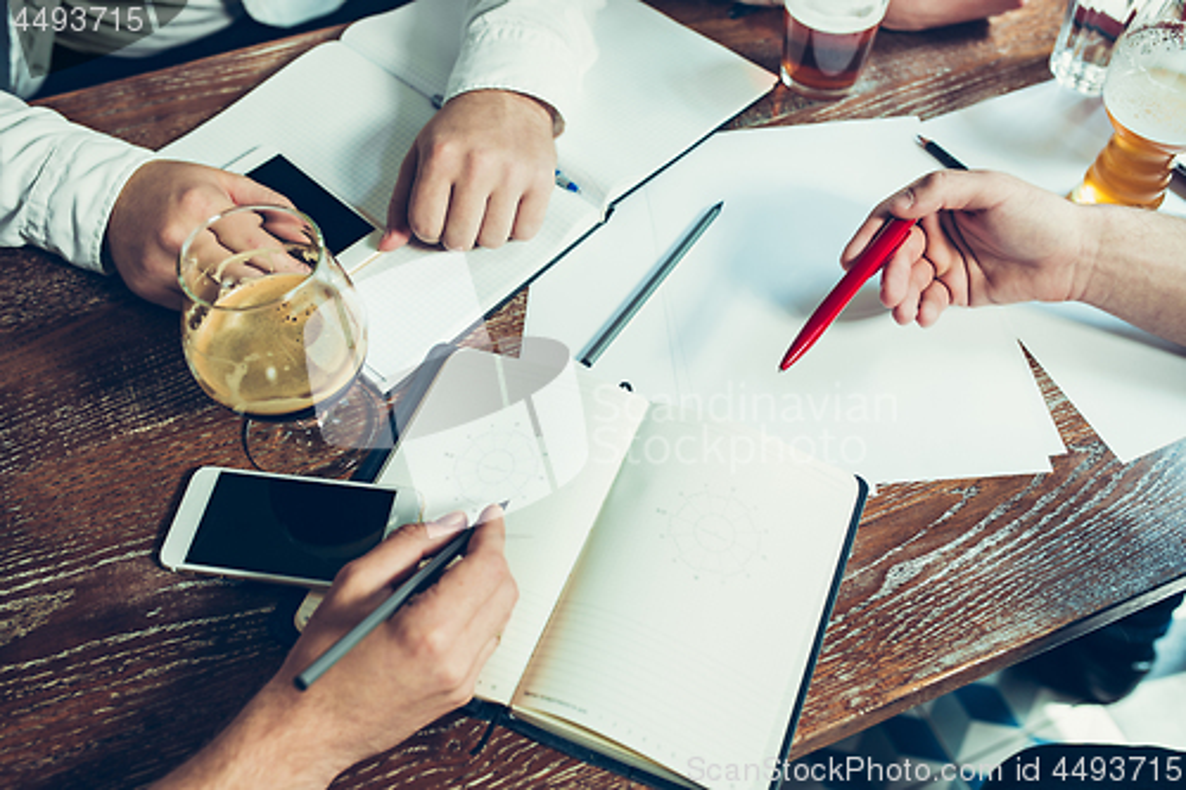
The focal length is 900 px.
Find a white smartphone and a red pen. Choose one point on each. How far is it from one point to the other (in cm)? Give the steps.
White smartphone: pixel (281, 525), depth ≈ 48.1 cm
Red pen: pixel (850, 285), depth ≈ 55.3 cm
Gap across the image ≈ 35.4 cm
Depth gap = 55.3 − 48.1 = 7.2 cm
Distance = √(gap across the image² + depth gap²) = √(35.4² + 7.2²) = 36.1 cm
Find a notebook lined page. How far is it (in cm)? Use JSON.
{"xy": [696, 599], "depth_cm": 45.8}
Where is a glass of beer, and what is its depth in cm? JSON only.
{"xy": [278, 340], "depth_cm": 45.8}
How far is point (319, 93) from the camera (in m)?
0.680
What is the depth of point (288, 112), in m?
0.669
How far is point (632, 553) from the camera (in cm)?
47.1
